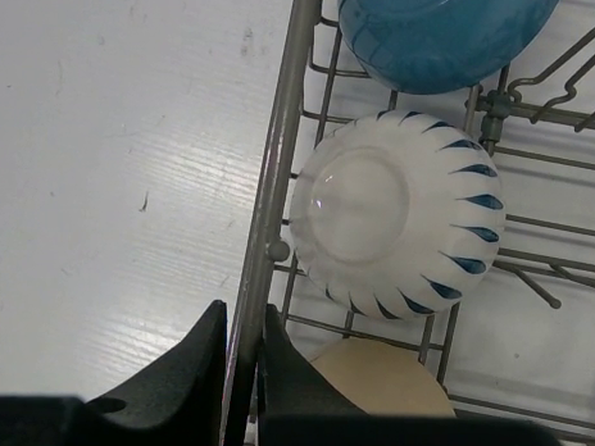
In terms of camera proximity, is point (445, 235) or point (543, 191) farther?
point (543, 191)

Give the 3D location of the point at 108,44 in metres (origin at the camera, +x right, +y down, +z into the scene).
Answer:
(-0.136, -0.129, 0.358)

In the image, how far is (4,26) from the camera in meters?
0.36

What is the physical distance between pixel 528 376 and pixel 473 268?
0.509ft

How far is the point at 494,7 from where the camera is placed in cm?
24.3

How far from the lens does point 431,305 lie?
24.1cm

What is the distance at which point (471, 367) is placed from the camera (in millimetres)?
341

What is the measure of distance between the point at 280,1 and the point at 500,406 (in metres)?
0.31

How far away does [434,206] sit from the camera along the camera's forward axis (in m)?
0.23

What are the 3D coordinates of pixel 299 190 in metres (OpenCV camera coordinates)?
(0.001, -0.016, 0.251)

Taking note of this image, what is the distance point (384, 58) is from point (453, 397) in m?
0.22

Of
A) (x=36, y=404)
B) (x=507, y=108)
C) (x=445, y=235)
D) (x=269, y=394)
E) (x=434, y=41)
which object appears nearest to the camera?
(x=36, y=404)

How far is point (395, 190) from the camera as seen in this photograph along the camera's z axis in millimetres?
234

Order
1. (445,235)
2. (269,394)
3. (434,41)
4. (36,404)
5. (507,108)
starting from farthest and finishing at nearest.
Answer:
1. (507,108)
2. (434,41)
3. (445,235)
4. (269,394)
5. (36,404)

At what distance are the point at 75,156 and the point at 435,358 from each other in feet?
0.95

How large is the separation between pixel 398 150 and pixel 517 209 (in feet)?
0.49

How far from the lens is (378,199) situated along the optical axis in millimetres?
236

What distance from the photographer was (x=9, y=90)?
14.11 inches

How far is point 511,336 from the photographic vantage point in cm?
34.1

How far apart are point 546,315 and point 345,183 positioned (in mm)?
193

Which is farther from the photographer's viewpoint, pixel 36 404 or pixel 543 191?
pixel 543 191

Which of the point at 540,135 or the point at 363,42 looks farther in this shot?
the point at 540,135

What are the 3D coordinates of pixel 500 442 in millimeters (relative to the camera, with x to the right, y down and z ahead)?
(13, 14, 32)
